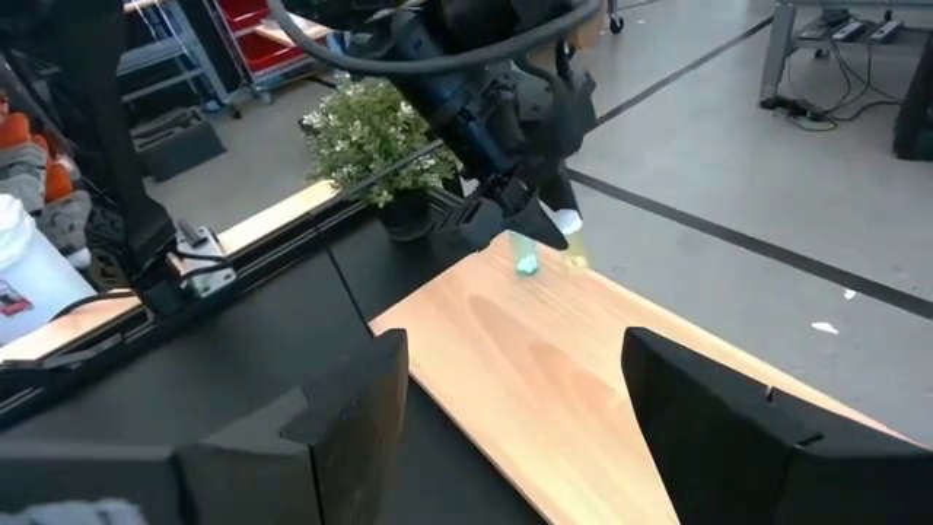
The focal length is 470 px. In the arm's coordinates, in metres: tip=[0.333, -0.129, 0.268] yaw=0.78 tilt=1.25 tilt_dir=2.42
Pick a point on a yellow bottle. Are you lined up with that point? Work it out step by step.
Yellow bottle: pixel (569, 219)
Going straight down, the gripper lands: below the image
Gap right in the image ≈ 0.041 m
Gap up in the image ≈ 0.262 m
Image right, in the arm's axes = (cos(yaw), sin(yaw)) = (cos(0.78), sin(0.78)) = (0.711, 0.703)
Image up, in the arm's axes = (-sin(yaw), cos(yaw)) = (-0.703, 0.711)
Move = gap right * image right + gap up * image up = 0.041 * (0.711, 0.703) + 0.262 * (-0.703, 0.711) = (-0.155, 0.215) m
New position = tip + move = (0.333, -0.129) + (-0.155, 0.215) = (0.178, 0.086) m
Length of the move = sqrt((-0.155)^2 + 0.215^2) = 0.265 m
Lined up (within 0.02 m)? 0.265 >= 0.02, so no
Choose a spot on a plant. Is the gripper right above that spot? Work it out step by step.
Plant: pixel (368, 126)
Going straight down, the gripper lands: below the image
Gap right in the image ≈ -0.139 m
Gap up in the image ≈ 0.404 m
Image right, in the arm's axes = (cos(yaw), sin(yaw)) = (cos(0.78), sin(0.78)) = (0.711, 0.703)
Image up, in the arm's axes = (-sin(yaw), cos(yaw)) = (-0.703, 0.711)
Move = gap right * image right + gap up * image up = -0.139 * (0.711, 0.703) + 0.404 * (-0.703, 0.711) = (-0.383, 0.190) m
New position = tip + move = (0.333, -0.129) + (-0.383, 0.190) = (-0.050, 0.061) m
Length of the move = sqrt((-0.383)^2 + 0.190^2) = 0.428 m
Lined up (within 0.02 m)? 0.428 >= 0.02, so no
